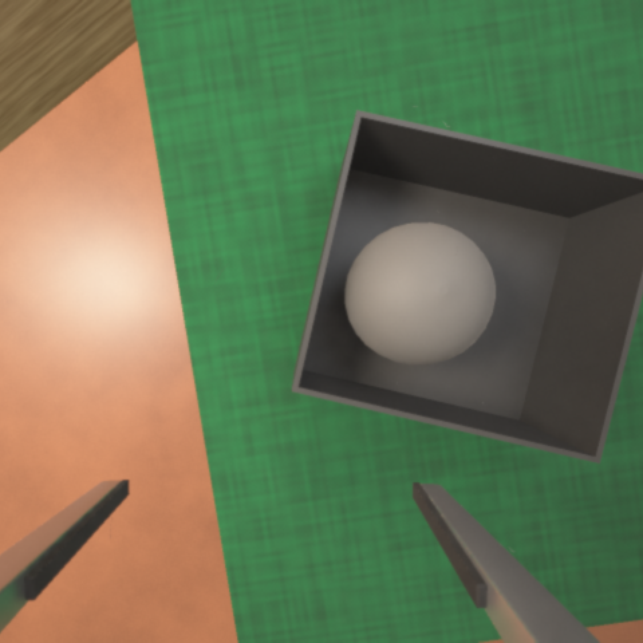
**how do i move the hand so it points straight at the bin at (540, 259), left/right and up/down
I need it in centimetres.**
right 14.6, up 8.7

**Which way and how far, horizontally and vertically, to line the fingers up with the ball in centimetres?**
right 5.7, up 6.6

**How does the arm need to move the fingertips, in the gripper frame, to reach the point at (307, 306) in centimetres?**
right 1.4, up 6.1, forward 9.1

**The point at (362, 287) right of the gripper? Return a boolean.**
True

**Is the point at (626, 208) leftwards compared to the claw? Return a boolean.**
False

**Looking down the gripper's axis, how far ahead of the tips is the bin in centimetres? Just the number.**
8.9

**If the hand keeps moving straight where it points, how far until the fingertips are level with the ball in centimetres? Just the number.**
2.3

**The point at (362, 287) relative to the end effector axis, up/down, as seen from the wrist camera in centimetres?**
up 6.9

